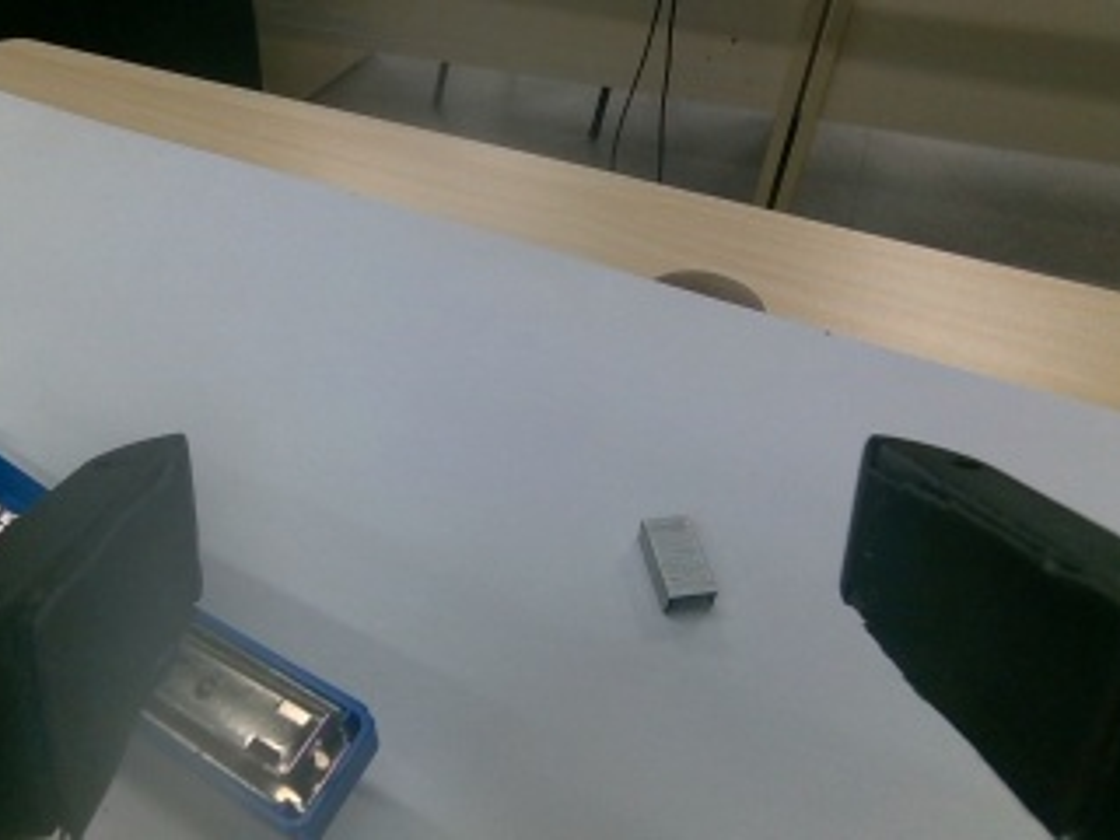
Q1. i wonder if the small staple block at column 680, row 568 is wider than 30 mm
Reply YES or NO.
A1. NO

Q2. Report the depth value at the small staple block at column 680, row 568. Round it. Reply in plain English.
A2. The small staple block at column 680, row 568 has a depth from the camera of 19 cm.

